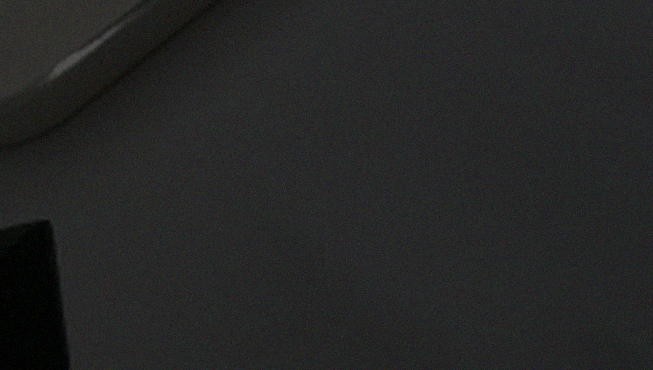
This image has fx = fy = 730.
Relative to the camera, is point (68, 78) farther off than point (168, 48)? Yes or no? no
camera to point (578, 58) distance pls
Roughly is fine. 160 millimeters
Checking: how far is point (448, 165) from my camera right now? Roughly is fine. 149 millimeters
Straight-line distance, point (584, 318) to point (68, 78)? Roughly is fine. 113 millimeters
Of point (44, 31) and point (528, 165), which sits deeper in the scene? point (44, 31)
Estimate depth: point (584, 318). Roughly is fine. 128 millimeters
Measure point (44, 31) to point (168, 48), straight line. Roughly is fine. 33 millimeters
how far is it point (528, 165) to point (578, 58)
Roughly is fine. 31 millimeters
